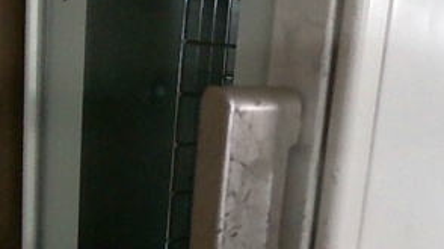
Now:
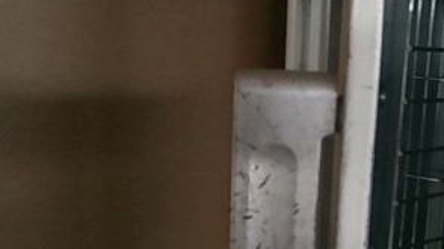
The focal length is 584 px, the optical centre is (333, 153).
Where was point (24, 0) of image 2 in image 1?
out of view
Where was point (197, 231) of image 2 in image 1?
out of view
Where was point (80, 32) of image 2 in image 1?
out of view
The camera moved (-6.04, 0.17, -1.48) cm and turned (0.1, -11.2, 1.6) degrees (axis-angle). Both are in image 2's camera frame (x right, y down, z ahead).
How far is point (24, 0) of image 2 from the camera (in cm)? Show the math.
Same point in image 1: out of view, so can't triangulate
Depth ≈ 23.4 cm
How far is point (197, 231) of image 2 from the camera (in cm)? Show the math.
Same point in image 1: out of view, so can't triangulate
Depth ≈ 31.0 cm
